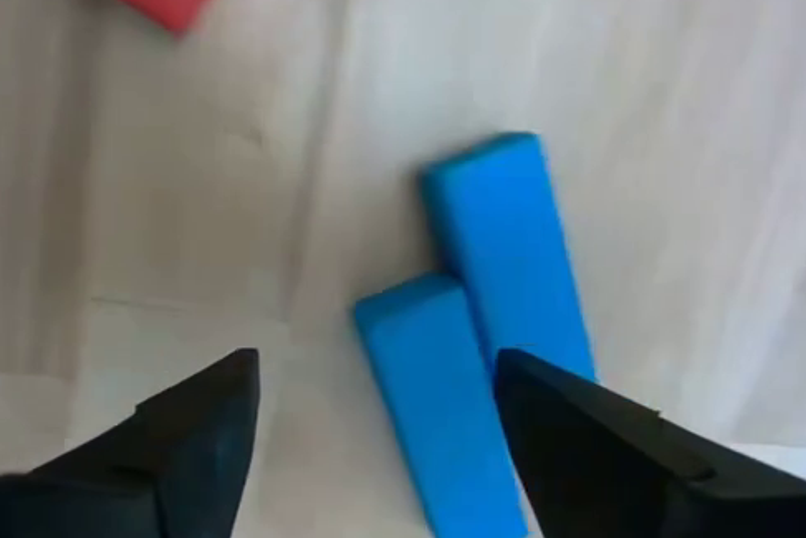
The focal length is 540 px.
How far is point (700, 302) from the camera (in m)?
0.143
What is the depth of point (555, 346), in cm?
12.1
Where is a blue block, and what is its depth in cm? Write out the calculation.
Location: (485, 189)
Edges: (462, 282), (566, 252)
Size in pixels = √((566 − 462)² + (282 − 252)²) = 108 px
Physical size ≈ 2.3 cm
Distance from the camera = focal length × physical size ÷ size in pixels = 540 × 2.3 ÷ 108 = 11.5 cm
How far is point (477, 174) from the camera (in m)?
0.108
